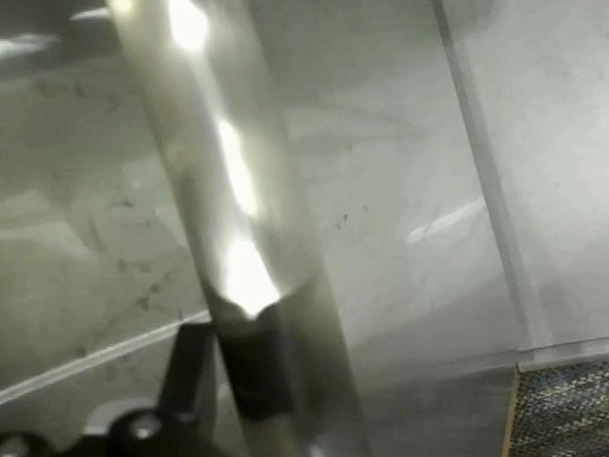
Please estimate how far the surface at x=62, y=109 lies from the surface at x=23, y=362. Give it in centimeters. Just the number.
7
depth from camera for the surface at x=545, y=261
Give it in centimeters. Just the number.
89
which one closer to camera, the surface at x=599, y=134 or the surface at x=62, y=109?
surface at x=62, y=109
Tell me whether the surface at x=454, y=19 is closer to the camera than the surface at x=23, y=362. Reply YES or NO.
NO.
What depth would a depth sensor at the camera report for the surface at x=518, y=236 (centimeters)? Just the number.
89
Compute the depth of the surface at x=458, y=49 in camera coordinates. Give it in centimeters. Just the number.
86
